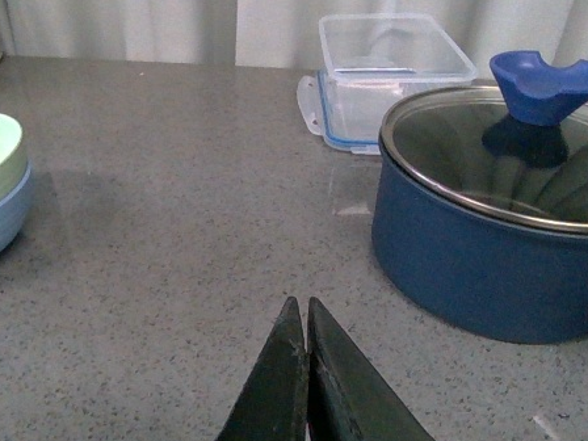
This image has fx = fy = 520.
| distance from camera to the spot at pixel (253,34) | 64.8 cm |
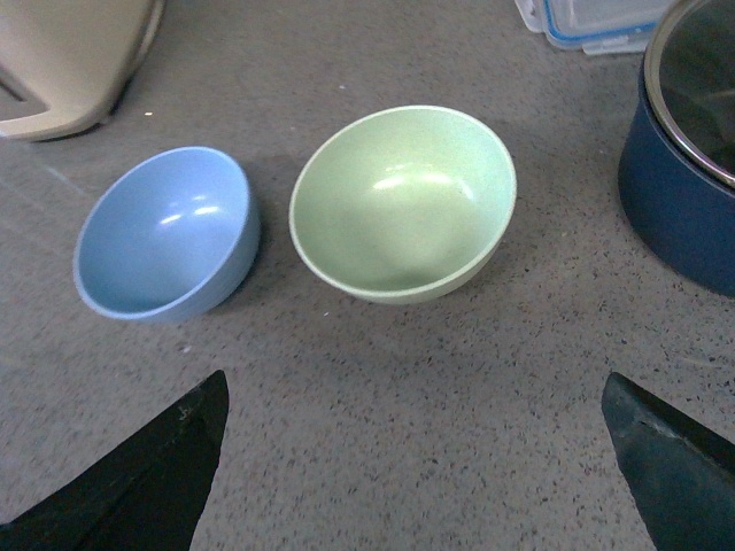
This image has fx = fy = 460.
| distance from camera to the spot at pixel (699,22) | 21.7 cm |
